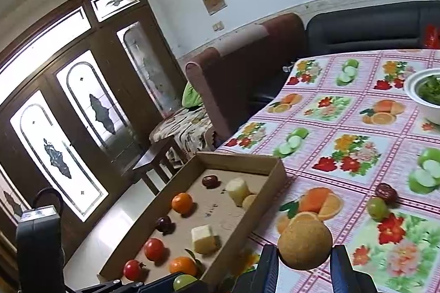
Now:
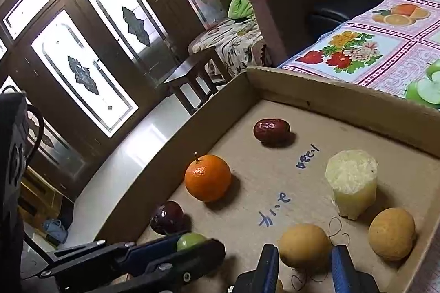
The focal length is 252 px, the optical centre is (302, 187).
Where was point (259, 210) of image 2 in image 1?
[205, 212]
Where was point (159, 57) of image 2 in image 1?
[124, 145]
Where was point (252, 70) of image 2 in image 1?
[200, 153]
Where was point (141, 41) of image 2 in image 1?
[107, 129]
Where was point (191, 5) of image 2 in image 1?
[149, 94]
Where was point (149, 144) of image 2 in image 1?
[119, 229]
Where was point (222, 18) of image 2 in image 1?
[177, 107]
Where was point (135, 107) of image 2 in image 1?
[105, 193]
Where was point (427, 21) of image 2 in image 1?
[298, 104]
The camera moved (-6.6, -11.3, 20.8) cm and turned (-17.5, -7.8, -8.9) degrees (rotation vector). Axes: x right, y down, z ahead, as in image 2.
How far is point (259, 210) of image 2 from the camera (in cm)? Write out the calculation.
Match in image 1: (205, 212)
Lens distortion: too large to triangulate
Depth ≈ 17.3 cm
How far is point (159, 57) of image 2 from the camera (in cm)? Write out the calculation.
Match in image 1: (124, 145)
Lens distortion: too large to triangulate
Depth ≈ 227.3 cm
